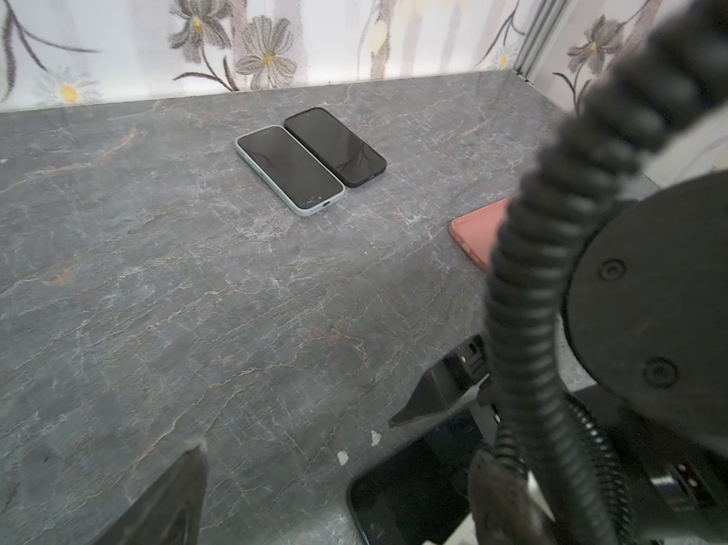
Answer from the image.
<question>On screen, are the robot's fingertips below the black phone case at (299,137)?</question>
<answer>yes</answer>
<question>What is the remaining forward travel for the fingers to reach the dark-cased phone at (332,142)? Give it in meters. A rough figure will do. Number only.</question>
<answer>0.43</answer>
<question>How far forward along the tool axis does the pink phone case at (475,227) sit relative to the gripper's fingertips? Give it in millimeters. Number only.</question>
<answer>336</answer>
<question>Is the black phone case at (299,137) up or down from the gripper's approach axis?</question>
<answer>up</answer>
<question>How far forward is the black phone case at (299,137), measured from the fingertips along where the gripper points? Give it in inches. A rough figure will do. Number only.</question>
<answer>17</answer>
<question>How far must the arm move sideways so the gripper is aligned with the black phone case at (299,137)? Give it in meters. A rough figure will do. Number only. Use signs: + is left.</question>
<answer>0.05</answer>
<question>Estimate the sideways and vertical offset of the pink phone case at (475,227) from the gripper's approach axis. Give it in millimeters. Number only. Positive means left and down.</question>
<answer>(-176, 50)</answer>
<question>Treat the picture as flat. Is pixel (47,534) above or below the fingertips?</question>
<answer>below</answer>
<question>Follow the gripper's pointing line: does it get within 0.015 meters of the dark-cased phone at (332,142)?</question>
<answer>no</answer>
